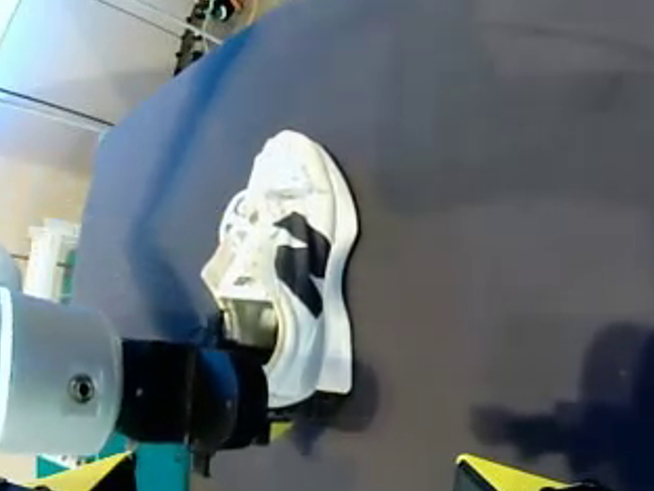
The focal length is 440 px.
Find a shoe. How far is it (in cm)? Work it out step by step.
Pixel: (288, 233)
Opposite edges: (206, 266), (344, 272)
Apparent span = sqrt((344 - 206)^2 + (272 - 266)^2) = 138 px
Actual span: about 13.1 cm
Depth = focal length * actual span / apparent span = 440 * 13.1 / 138 = 41.8 cm
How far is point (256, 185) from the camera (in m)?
0.42
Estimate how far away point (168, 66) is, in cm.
243.1
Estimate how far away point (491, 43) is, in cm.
34.9
